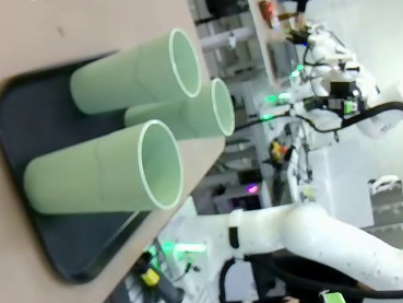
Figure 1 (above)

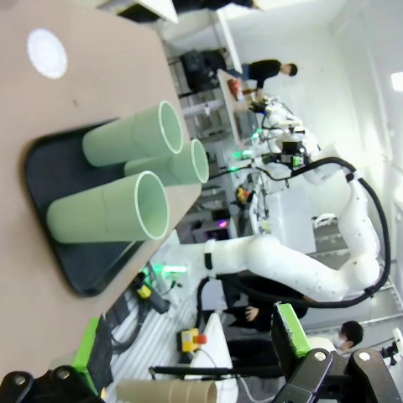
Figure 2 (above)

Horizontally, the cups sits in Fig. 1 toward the left.
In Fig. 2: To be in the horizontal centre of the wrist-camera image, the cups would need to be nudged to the right.
